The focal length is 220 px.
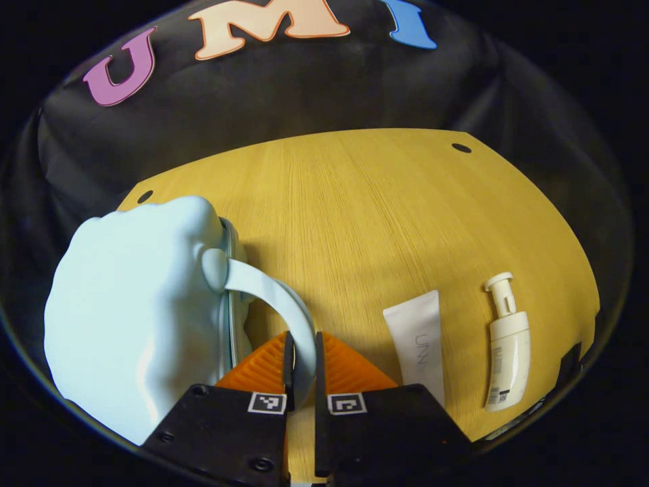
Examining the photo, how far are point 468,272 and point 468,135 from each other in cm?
53.6

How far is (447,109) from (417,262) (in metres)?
0.530

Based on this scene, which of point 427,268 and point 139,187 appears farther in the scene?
point 139,187

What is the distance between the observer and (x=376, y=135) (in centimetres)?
43.2

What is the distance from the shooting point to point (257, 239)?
258 mm

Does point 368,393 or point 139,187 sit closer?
point 368,393

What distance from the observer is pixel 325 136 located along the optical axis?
1.453 ft

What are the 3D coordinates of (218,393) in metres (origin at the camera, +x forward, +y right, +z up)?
(0.059, -0.041, -0.069)

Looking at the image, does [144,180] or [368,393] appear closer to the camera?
[368,393]

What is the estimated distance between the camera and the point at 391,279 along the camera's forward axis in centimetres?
21.0

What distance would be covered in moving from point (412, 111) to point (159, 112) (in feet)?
2.063

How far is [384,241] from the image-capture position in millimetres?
239

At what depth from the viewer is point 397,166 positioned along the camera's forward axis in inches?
13.39

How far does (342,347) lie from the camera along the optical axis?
11.7 centimetres

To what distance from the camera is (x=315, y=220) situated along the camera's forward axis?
0.268 meters

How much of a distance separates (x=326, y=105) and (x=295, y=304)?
488 millimetres

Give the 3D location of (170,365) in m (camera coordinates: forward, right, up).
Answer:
(0.084, -0.090, -0.083)

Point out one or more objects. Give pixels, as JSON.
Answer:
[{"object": "pale blue suitcase", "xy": [136, 318]}, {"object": "tube", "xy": [420, 345]}]
